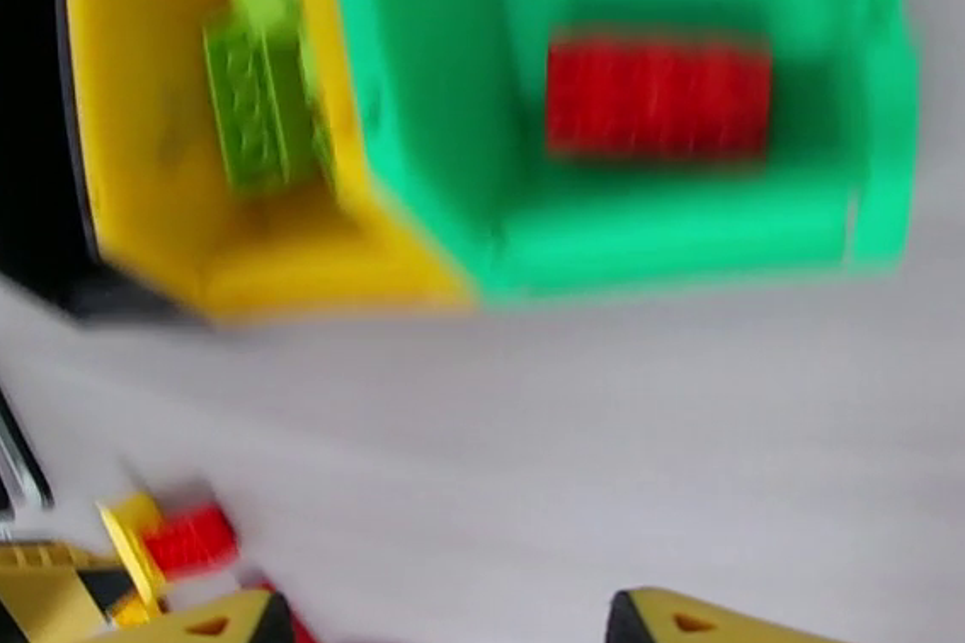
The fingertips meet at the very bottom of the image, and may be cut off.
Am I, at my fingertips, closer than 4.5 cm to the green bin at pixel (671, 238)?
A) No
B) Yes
A
